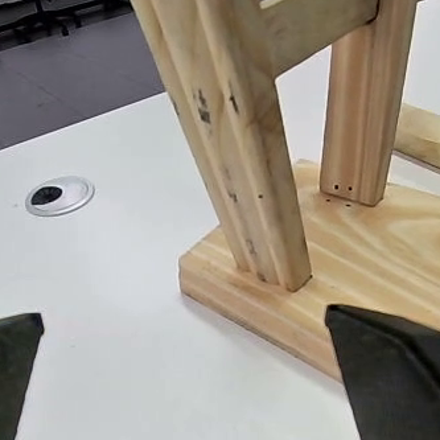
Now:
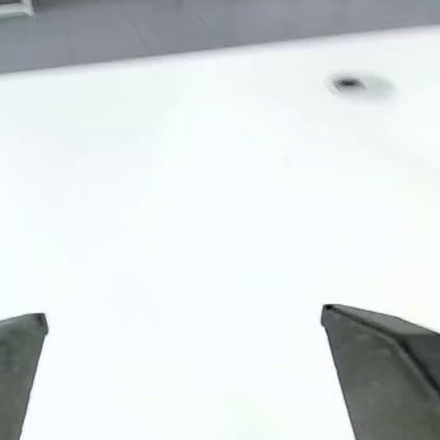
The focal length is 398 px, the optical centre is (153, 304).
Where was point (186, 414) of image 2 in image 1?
out of view
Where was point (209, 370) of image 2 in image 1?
out of view
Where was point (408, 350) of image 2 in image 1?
on the gripper
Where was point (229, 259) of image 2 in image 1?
out of view
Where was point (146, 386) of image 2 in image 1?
out of view
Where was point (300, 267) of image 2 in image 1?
out of view
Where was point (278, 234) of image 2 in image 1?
out of view
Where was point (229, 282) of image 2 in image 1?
out of view
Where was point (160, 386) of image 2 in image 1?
out of view
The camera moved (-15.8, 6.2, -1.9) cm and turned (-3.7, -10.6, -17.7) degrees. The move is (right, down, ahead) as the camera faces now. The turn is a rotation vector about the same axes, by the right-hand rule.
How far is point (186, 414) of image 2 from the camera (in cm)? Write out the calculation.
Same point in image 1: out of view, so can't triangulate
Estimated depth ≈ 18.3 cm
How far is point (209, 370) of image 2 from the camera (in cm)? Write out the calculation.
Same point in image 1: out of view, so can't triangulate
Estimated depth ≈ 19.7 cm
